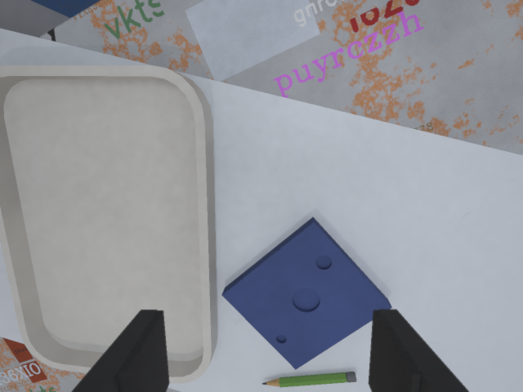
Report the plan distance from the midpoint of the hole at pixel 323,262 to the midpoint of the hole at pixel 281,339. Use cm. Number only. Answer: 9
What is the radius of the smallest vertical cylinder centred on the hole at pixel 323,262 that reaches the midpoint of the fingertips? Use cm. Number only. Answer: 6
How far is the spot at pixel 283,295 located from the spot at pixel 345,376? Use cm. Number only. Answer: 11
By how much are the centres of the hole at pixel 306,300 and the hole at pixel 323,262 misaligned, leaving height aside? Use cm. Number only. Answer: 4
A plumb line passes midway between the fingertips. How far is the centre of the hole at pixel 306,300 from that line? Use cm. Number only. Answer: 9
